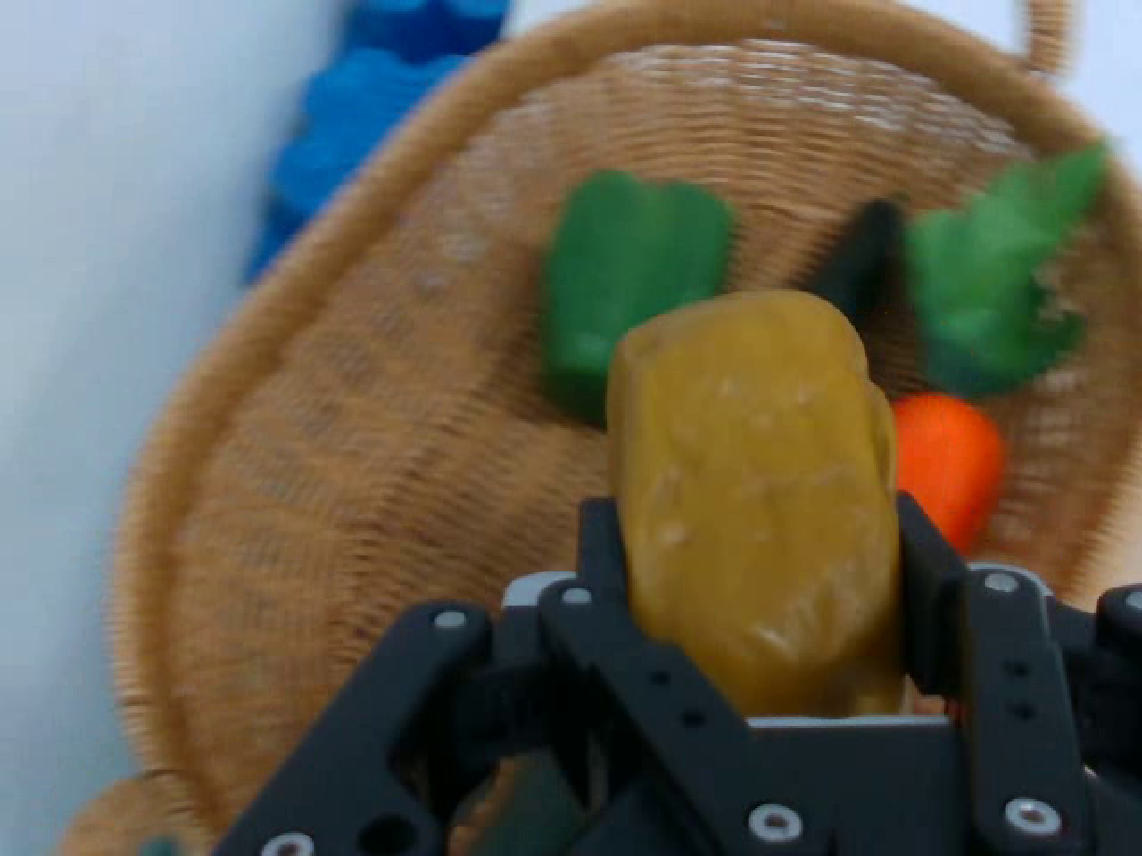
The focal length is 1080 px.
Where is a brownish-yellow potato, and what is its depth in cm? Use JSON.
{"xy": [752, 419], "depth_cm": 17.1}
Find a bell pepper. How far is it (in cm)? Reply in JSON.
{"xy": [639, 250], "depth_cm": 36.6}
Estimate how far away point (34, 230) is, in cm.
46.1
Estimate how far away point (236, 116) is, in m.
0.592
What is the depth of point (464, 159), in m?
0.401
